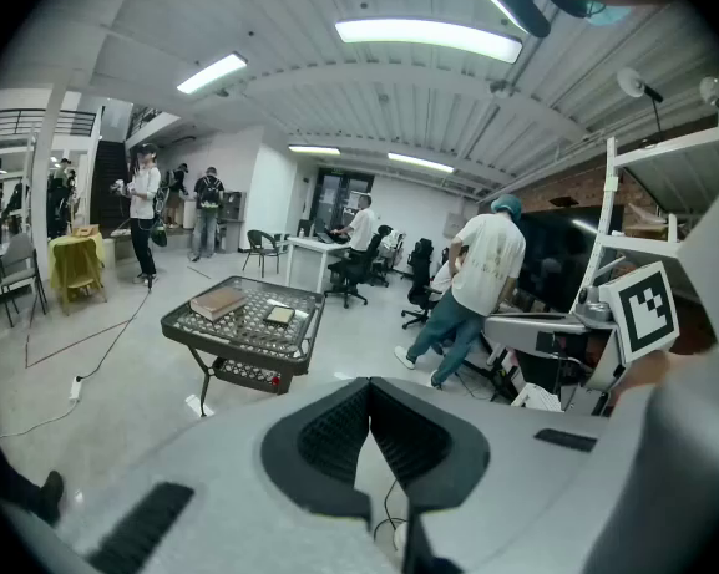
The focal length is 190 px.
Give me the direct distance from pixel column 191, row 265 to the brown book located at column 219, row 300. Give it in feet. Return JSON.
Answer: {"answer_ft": 9.7}
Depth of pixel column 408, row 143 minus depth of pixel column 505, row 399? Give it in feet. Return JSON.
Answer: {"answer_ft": 5.8}
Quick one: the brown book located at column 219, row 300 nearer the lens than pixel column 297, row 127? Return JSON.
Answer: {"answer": true}
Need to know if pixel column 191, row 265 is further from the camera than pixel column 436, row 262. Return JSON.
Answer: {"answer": false}
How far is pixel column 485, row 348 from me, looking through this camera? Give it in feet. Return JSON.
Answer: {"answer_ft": 7.4}
